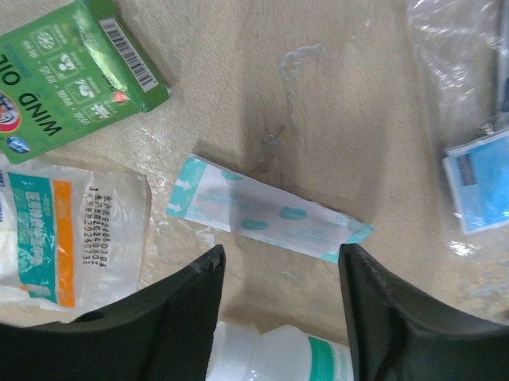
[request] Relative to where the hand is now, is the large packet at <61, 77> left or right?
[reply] Left
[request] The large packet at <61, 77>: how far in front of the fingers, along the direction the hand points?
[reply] 0.012 metres
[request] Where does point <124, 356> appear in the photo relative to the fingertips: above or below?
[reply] Below
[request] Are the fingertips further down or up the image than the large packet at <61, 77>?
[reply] Down
